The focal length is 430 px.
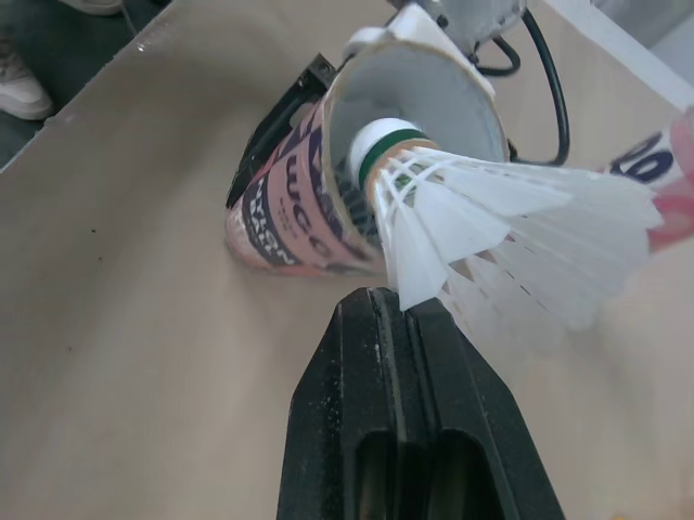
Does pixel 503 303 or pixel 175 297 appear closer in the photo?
pixel 503 303

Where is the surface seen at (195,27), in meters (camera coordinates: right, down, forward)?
(-0.106, -0.162, 0.290)

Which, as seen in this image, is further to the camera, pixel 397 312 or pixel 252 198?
pixel 252 198

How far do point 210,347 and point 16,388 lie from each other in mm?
81

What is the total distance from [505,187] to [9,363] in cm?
20.9

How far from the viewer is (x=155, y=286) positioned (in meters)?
0.22

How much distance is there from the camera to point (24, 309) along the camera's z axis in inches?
7.38

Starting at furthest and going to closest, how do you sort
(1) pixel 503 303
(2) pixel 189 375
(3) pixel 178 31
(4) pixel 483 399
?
(3) pixel 178 31, (2) pixel 189 375, (1) pixel 503 303, (4) pixel 483 399

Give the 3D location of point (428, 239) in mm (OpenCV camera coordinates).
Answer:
(14, -4, 76)

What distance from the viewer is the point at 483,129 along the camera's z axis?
13.9cm

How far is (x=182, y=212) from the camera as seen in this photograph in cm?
23.7

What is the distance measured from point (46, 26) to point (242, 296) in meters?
1.11

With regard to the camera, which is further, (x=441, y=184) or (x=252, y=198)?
(x=252, y=198)

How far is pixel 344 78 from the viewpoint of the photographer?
0.382 feet

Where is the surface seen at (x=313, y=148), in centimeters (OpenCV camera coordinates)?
(-1.0, -3.2, 11.9)

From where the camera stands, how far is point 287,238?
0.15 meters

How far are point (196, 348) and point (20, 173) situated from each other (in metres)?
0.12

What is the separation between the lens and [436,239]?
75 millimetres

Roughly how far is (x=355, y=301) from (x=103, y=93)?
24.2 centimetres

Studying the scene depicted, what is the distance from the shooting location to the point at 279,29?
0.32m

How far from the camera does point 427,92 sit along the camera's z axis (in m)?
0.14

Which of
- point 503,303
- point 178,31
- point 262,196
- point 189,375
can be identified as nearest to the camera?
point 503,303

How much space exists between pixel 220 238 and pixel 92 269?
65mm
